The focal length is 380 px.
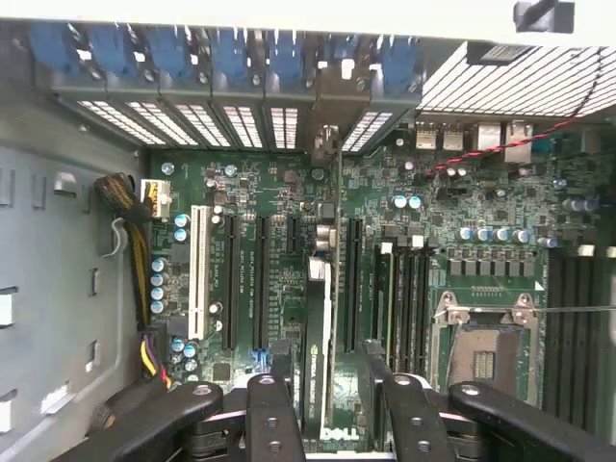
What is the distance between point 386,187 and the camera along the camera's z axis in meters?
0.258

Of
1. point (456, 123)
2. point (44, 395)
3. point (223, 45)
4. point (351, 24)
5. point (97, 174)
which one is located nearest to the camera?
point (351, 24)

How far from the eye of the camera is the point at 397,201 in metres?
0.250

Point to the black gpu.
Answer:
(320, 356)

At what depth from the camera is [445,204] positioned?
0.854 feet

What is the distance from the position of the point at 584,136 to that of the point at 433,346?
16.8 cm

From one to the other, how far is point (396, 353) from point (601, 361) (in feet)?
0.488

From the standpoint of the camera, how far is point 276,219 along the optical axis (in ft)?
0.837

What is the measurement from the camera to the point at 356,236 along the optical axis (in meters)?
0.252

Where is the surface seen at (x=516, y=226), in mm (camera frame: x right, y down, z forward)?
(146, -6, 263)

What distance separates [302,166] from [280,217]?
0.123ft

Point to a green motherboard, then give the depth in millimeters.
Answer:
[289, 249], 251 millimeters

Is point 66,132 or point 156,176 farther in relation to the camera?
point 156,176

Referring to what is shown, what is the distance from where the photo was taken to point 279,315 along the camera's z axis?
25.6cm

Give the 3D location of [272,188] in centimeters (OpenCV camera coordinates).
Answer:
(-2.3, -3.2, 25.4)

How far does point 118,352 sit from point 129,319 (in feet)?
0.070

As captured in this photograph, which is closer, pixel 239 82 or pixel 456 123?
pixel 239 82

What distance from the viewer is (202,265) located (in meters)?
0.239

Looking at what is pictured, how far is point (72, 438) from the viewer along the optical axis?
0.579 feet
